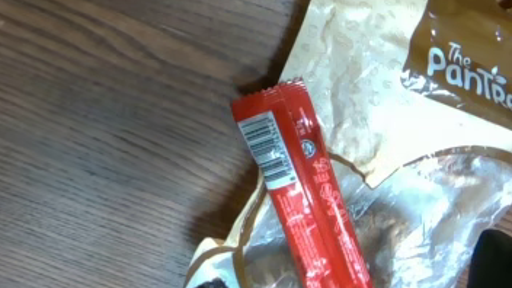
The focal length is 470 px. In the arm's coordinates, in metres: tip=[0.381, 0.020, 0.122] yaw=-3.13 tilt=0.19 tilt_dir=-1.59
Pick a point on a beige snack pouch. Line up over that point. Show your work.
Beige snack pouch: at (469, 82)
Where the gripper would land: (207, 90)
Error right in the image: about 0.107 m
Error up in the image: about 0.011 m
Image right, in the arm's axes = (cos(yaw), sin(yaw)) = (cos(-3.13), sin(-3.13)) = (-1.000, -0.012)
Image up, in the arm's axes = (-sin(yaw), cos(yaw)) = (0.012, -1.000)
Move = error right * image right + error up * image up = 0.107 * (-1.000, -0.012) + 0.011 * (0.012, -1.000) = (-0.107, -0.012) m
New position = tip + move = (0.381, 0.020) + (-0.107, -0.012) = (0.274, 0.008) m
Length of the move = sqrt((-0.107)^2 + (-0.012)^2) = 0.108 m
Lined up already (within 0.02 m)? 0.108 >= 0.02, so no
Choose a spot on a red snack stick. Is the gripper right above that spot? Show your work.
Red snack stick: at (275, 115)
Where the gripper would land: (207, 90)
Error right in the image: about 0.029 m
Error up in the image: about -0.005 m
Image right, in the arm's axes = (cos(yaw), sin(yaw)) = (cos(-3.13), sin(-3.13)) = (-1.000, -0.012)
Image up, in the arm's axes = (-sin(yaw), cos(yaw)) = (0.012, -1.000)
Move = error right * image right + error up * image up = 0.029 * (-1.000, -0.012) + (-0.005) * (0.012, -1.000) = (-0.029, 0.005) m
New position = tip + move = (0.381, 0.020) + (-0.029, 0.005) = (0.352, 0.025) m
Length of the move = sqrt((-0.029)^2 + 0.005^2) = 0.029 m
Lined up (within 0.02 m)? 0.029 >= 0.02, so no
